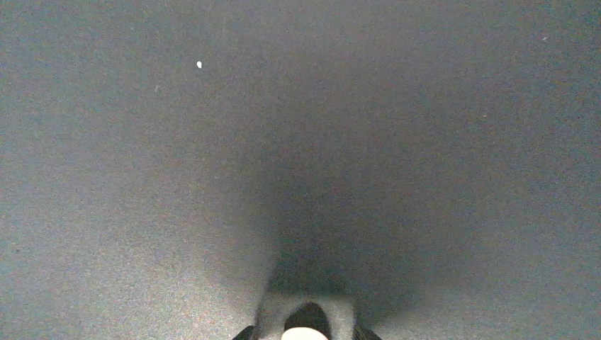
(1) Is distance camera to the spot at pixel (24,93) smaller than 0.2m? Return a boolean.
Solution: True
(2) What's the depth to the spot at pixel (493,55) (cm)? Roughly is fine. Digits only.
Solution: 10
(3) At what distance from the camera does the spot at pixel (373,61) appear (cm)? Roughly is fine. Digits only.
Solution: 11
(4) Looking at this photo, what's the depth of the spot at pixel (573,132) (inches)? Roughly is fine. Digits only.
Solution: 4
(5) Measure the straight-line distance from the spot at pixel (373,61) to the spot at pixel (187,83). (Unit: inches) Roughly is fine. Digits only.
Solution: 3
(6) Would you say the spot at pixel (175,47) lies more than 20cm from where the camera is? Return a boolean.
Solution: False
